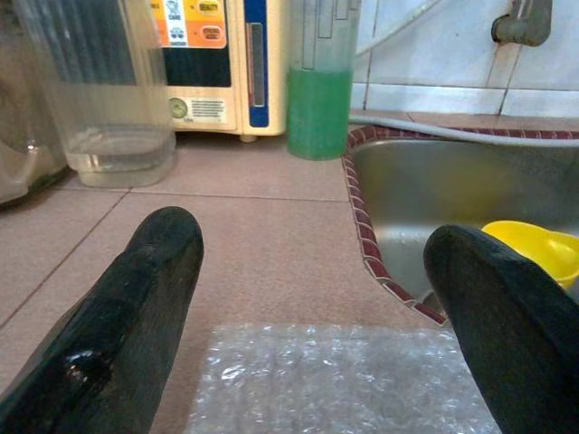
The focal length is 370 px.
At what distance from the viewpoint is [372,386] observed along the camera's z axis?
0.441 feet

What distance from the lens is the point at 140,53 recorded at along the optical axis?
0.276 m

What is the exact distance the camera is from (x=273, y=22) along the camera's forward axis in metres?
0.297

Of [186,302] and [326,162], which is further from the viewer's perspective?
[326,162]

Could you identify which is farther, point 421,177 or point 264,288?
point 421,177

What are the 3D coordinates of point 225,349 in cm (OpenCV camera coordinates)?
(-2.6, 5.4, 14.8)

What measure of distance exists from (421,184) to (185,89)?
302 mm

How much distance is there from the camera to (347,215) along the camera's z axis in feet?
0.889

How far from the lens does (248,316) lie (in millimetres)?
181

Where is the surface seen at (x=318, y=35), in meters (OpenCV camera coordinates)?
(0.024, -0.148, 0.295)

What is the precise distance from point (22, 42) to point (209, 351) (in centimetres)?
23.9

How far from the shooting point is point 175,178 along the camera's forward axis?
31.6cm

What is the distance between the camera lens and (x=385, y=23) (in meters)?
0.450

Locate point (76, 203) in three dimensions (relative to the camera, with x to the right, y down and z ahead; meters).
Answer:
(-0.161, -0.010, 0.275)

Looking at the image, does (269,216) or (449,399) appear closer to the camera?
(449,399)

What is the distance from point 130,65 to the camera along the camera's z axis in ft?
0.892

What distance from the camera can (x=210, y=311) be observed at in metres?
0.185

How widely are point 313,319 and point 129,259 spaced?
123 millimetres

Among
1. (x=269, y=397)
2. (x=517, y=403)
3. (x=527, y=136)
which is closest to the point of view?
(x=517, y=403)

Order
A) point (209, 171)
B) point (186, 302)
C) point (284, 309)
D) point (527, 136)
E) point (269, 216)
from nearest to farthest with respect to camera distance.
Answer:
point (186, 302) < point (284, 309) < point (269, 216) < point (209, 171) < point (527, 136)

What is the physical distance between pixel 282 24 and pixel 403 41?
230 millimetres

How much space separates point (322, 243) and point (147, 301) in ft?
0.589

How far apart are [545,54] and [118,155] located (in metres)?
0.525
